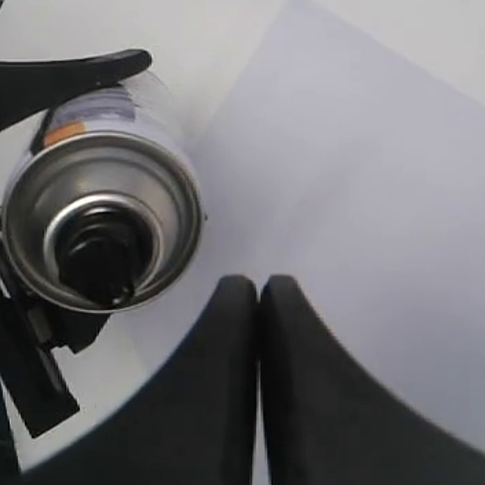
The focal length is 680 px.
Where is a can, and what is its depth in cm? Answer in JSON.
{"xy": [101, 207], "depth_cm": 18.0}
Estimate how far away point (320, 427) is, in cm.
6.9
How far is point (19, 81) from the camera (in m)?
0.221
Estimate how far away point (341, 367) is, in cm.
8.4
